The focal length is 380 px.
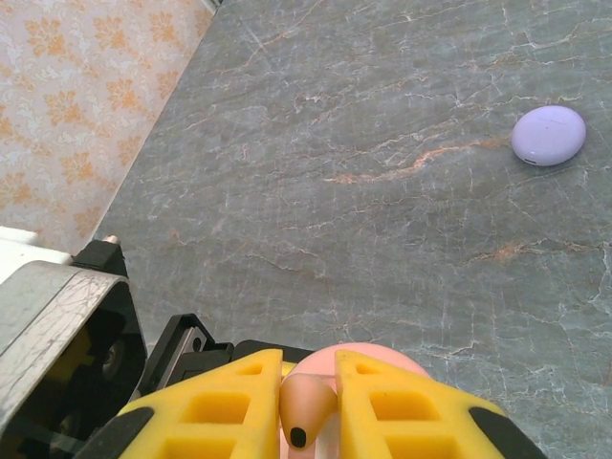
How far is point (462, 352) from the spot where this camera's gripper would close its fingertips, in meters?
0.221

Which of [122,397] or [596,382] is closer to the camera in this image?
[122,397]

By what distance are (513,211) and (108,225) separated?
0.536m

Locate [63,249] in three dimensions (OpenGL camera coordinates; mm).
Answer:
(-413, -38, -622)

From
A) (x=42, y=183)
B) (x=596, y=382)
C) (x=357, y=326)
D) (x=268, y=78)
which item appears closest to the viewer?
(x=596, y=382)

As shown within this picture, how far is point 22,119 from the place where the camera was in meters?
0.535

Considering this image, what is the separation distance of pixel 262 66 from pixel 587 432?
1.693ft

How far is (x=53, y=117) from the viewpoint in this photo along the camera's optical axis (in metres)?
0.563

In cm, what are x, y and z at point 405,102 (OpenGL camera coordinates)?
(9.9, 12.7, -38.3)

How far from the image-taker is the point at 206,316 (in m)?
0.404

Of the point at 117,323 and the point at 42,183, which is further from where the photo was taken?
the point at 42,183

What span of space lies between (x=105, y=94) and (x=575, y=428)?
2.355ft

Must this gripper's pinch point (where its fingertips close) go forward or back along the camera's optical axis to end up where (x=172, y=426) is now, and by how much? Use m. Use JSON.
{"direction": "back", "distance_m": 0.035}

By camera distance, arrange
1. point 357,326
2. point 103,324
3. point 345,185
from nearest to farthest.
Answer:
point 103,324 < point 357,326 < point 345,185

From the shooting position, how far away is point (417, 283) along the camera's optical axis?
309mm

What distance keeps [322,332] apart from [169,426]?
0.932 ft

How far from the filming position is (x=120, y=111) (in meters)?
0.637

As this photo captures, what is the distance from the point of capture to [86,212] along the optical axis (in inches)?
25.02

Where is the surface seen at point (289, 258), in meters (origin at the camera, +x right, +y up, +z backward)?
(-0.021, -0.033, -0.380)

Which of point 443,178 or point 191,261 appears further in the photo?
point 191,261

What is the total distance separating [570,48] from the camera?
1.054 ft

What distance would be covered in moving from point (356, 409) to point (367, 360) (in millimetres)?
20

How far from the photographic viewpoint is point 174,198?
0.508 m

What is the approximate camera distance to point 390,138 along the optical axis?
0.376 meters

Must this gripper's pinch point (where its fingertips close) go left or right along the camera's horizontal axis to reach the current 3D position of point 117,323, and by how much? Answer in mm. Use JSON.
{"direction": "left", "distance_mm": 49}

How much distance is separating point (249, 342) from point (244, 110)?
42.3cm

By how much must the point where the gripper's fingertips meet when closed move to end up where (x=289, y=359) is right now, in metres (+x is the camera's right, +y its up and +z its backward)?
(-0.008, -0.012, -0.038)
